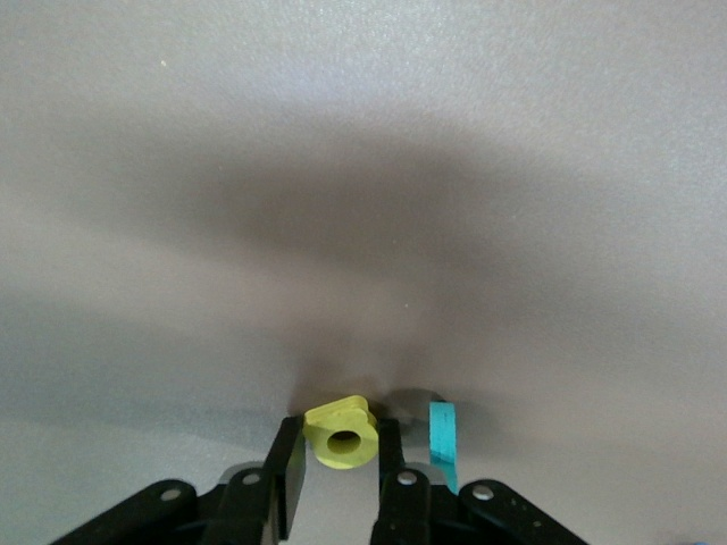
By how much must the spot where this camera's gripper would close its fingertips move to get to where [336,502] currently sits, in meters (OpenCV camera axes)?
(-0.001, 0.025, 0.006)

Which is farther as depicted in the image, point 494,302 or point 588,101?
point 494,302

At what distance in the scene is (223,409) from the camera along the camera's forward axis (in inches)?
6.01

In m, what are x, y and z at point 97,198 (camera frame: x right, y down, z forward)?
(-0.077, -0.023, 0.125)

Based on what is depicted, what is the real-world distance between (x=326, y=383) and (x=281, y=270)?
43mm

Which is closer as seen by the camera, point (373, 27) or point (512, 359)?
point (373, 27)

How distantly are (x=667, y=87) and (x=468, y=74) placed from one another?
0.054 m

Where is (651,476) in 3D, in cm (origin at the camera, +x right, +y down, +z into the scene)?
(10.9, 7.7, 16.8)

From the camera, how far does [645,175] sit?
12.5cm

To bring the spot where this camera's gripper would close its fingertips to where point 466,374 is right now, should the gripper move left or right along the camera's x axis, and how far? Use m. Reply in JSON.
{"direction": "right", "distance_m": 0.044}

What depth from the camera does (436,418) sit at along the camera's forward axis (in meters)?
0.143

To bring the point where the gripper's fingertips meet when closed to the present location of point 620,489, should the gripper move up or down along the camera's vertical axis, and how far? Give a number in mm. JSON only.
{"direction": "down", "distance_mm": 21}

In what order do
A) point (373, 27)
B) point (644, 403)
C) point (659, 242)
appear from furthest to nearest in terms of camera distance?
point (644, 403), point (659, 242), point (373, 27)

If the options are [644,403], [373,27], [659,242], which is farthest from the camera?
[644,403]

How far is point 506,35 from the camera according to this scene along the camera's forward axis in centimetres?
11.1

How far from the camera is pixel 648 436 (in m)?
0.160

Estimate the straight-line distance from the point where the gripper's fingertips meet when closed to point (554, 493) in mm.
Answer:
87

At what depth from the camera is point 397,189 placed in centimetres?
12.5

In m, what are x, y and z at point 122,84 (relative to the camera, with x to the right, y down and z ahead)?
(-0.064, -0.050, 0.114)

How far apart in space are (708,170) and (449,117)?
77 millimetres

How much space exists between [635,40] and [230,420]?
0.167 meters

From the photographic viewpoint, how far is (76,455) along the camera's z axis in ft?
0.523

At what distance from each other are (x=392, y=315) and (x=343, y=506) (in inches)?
3.36

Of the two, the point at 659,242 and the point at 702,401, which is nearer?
the point at 659,242

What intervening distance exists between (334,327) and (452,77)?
80 millimetres

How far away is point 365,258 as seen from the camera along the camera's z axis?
0.436 feet

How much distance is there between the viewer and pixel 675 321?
143 mm
